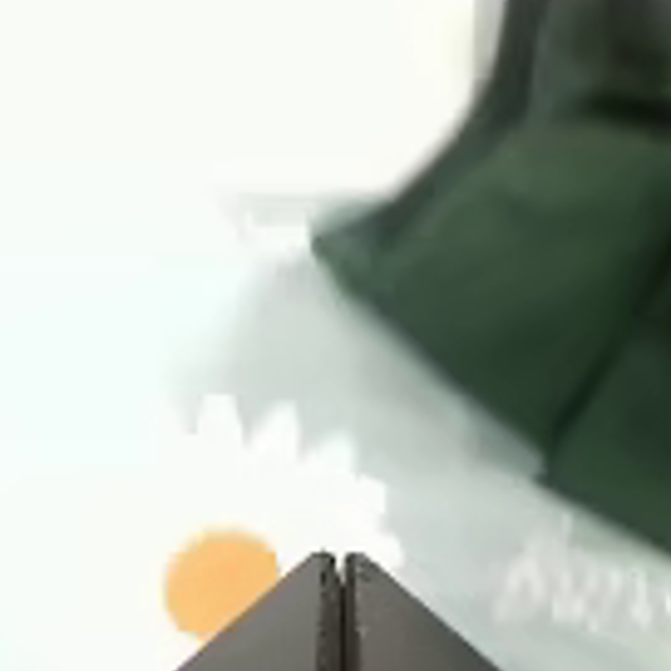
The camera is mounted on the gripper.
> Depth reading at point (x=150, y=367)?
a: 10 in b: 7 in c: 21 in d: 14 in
d
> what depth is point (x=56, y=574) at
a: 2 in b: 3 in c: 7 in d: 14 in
d
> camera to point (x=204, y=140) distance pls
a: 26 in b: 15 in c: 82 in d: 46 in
b
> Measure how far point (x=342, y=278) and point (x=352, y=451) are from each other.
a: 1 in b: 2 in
b
